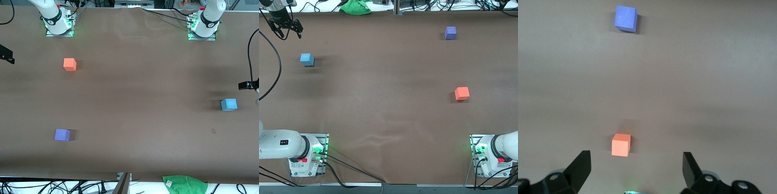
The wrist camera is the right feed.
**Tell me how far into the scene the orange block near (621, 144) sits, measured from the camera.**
Roughly 57.7 cm.

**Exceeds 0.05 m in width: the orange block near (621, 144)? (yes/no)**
Yes.

